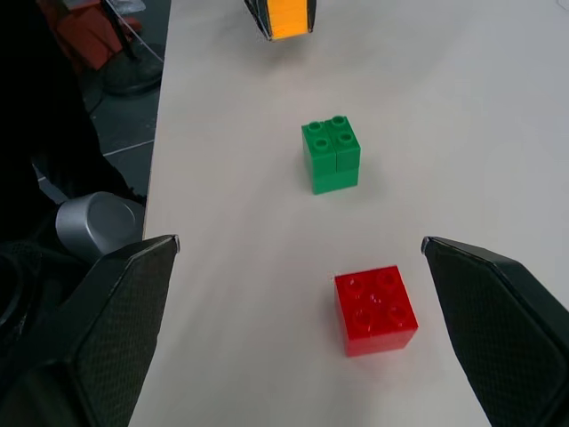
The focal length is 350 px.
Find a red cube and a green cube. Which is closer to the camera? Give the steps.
Red cube: at (378, 322), depth ≈ 15.1 cm
Green cube: at (339, 128), depth ≈ 21.5 cm
Comparison: 15.1 < 21.5
Closer to the camera: red cube
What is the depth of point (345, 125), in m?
0.216
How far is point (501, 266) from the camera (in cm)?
7.2
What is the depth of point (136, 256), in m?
0.075
